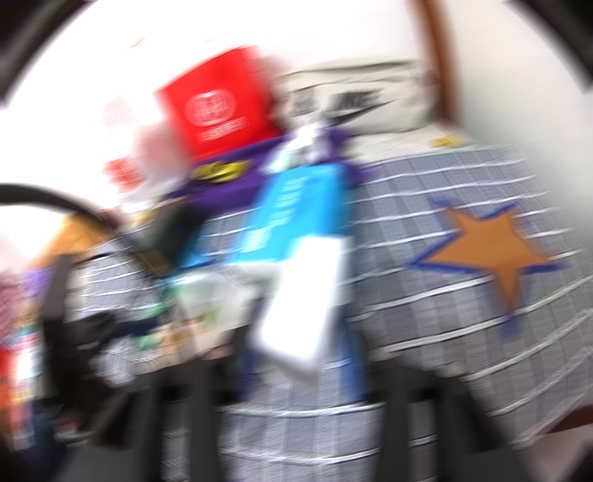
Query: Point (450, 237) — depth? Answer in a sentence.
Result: The distance from the camera to point (450, 237) is 8.2 inches.
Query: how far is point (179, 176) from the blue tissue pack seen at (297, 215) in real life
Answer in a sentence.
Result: The actual distance between the blue tissue pack seen at (297, 215) and point (179, 176) is close to 18.6 inches.
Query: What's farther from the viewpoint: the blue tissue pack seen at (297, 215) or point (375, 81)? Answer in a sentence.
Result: Seen from the camera, of the blue tissue pack seen at (297, 215) and point (375, 81) the further one is point (375, 81).
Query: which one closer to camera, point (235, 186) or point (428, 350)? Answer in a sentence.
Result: Looking at point (235, 186) and point (428, 350), the camera sits closer to point (428, 350).
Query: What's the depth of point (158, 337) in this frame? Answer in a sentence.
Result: The camera depth at point (158, 337) is 7.6 inches.
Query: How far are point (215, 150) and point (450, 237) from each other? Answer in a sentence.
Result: The real-world distance between point (215, 150) and point (450, 237) is approximately 21.3 inches.
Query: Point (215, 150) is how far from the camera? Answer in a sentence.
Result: Point (215, 150) sits 20.0 inches from the camera.
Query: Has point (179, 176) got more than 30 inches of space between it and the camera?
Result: No.
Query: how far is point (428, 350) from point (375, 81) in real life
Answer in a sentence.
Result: The actual distance between point (375, 81) and point (428, 350) is close to 19.5 inches.
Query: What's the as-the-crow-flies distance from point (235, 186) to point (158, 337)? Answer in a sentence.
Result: Measured in 3D, the distance from point (235, 186) to point (158, 337) is 12.1 inches.
